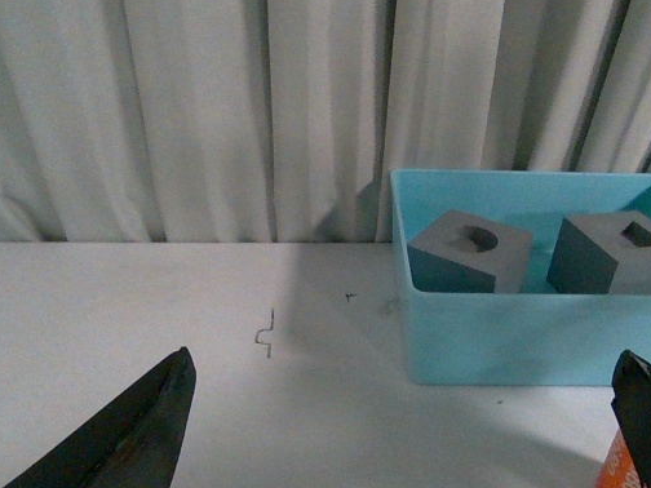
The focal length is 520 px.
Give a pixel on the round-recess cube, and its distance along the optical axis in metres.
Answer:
(469, 253), 0.453 metres

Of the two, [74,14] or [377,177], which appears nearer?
[74,14]

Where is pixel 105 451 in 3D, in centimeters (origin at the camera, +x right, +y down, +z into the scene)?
(-3.1, 2.9, 7.3)

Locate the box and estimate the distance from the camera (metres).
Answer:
(553, 331), 0.391 metres

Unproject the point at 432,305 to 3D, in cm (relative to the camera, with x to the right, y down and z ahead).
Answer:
(7.9, 4.5, 37.9)

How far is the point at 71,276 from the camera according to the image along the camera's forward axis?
1.902 ft

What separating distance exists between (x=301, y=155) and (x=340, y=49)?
11.7cm

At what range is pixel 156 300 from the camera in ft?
1.779

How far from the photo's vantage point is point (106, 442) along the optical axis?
0.074 metres

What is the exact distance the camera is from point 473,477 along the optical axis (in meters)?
0.362

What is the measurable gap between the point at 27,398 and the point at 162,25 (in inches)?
13.85

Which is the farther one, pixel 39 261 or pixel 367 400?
pixel 39 261

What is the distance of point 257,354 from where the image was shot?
1.555 ft

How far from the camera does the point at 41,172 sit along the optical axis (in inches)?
22.82

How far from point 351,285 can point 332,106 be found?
19.1 centimetres

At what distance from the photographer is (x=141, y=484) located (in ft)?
0.265

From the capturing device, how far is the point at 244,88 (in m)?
0.529

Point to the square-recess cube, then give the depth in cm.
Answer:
[624,253], 45.4 cm

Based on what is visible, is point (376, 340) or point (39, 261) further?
point (39, 261)

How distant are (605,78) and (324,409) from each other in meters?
0.448
